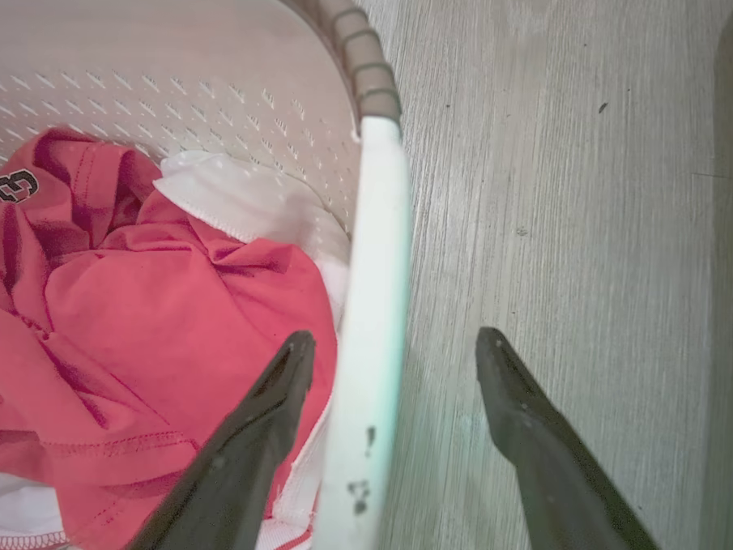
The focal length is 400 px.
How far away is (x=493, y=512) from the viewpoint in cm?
20.8

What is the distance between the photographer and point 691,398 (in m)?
0.202

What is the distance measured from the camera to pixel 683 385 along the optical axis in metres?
0.204

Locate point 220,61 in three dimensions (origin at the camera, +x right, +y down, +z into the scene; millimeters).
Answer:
(-50, -74, 139)

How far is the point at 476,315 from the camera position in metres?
0.231

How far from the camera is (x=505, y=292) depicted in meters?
0.231

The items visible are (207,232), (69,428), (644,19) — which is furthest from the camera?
(644,19)

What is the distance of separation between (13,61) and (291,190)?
4.46 inches

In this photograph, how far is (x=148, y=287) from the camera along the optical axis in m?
0.180

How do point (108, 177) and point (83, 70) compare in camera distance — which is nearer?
point (83, 70)

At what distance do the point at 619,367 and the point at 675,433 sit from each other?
0.141 feet

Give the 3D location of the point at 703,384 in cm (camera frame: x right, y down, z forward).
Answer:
(18.2, 5.9, 20.2)

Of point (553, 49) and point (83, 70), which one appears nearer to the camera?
point (83, 70)

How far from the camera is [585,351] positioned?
21.7 centimetres

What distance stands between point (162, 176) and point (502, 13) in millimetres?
245

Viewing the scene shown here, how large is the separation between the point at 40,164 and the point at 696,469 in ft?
1.210

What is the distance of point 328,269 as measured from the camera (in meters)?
0.180

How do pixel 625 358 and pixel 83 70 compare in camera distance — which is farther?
pixel 625 358

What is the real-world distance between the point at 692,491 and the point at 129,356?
0.279 m

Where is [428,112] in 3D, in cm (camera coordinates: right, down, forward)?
(4.1, -10.8, 26.3)

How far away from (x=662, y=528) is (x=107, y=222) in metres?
0.323

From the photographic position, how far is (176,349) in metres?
0.171

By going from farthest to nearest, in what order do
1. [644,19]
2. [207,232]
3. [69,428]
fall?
[644,19], [207,232], [69,428]
